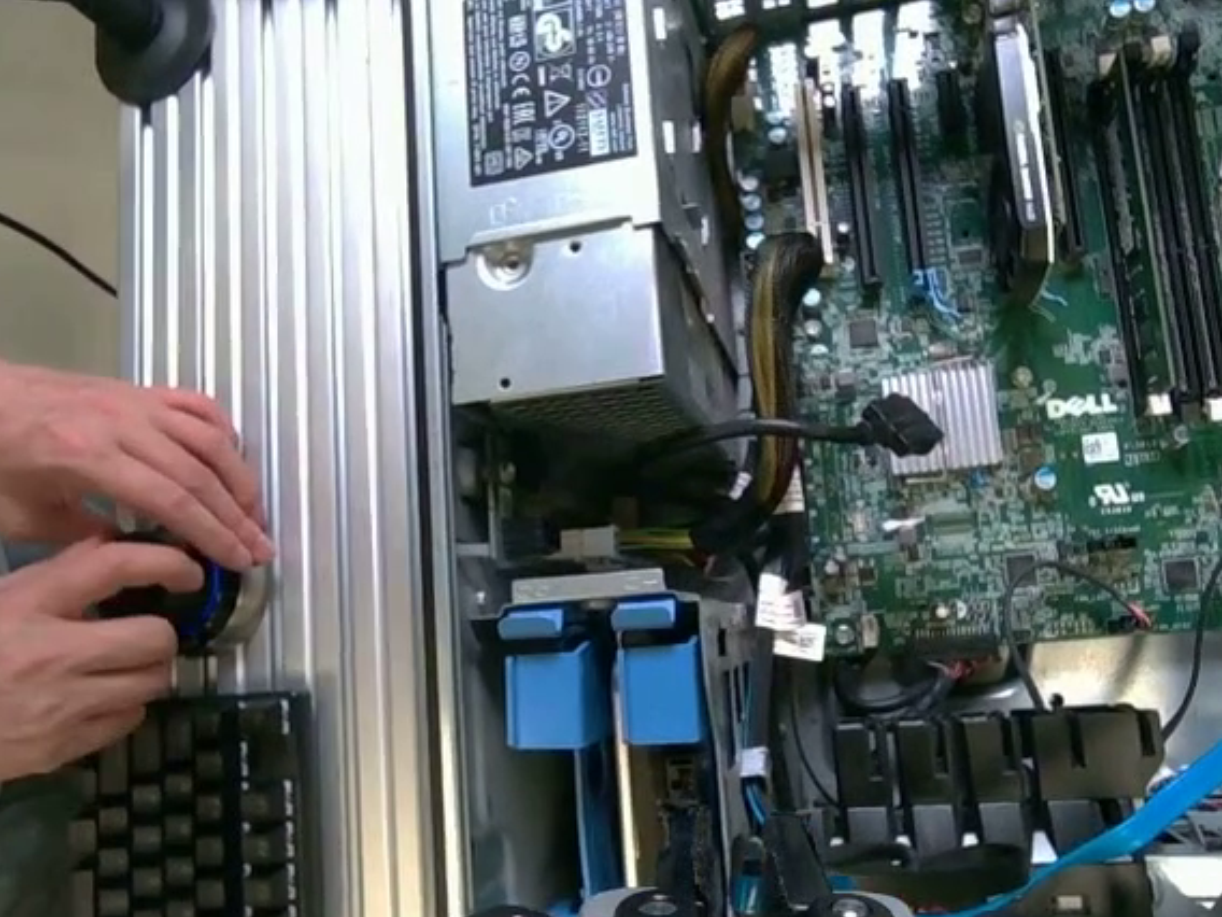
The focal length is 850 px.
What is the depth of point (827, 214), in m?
0.358
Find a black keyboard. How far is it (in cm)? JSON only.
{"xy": [186, 836], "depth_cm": 39.1}
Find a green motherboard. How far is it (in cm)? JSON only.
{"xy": [1109, 470], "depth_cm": 33.6}
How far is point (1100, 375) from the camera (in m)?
0.341
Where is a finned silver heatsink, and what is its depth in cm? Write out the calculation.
Pixel: (956, 394)
Edge pixels: (937, 367), (949, 469)
Size in the image = √((949 − 937)² + (469 − 367)²) = 103 px
Actual size ≈ 4.3 cm
Depth = focal length × actual size ÷ size in the image = 850 × 4.3 ÷ 103 = 35.5 cm
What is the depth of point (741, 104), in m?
0.379
